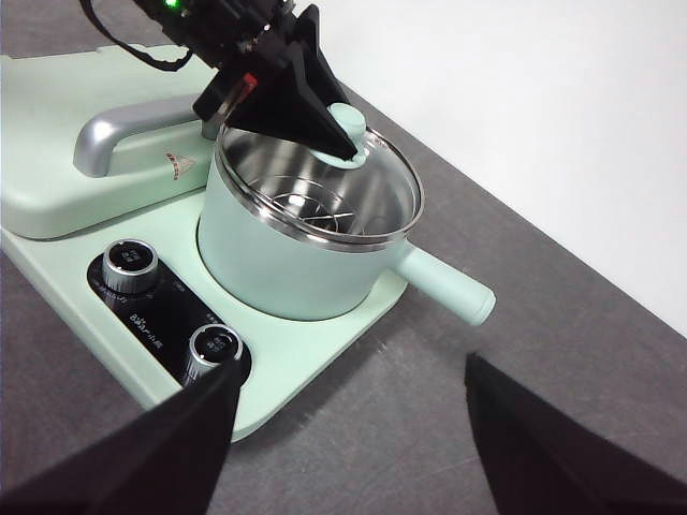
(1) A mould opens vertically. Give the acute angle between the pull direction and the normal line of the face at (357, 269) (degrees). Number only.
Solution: 88
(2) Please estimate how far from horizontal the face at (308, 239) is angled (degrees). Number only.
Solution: 81
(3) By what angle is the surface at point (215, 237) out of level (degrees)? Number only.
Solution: 90
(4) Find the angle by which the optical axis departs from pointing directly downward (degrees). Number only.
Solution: 49
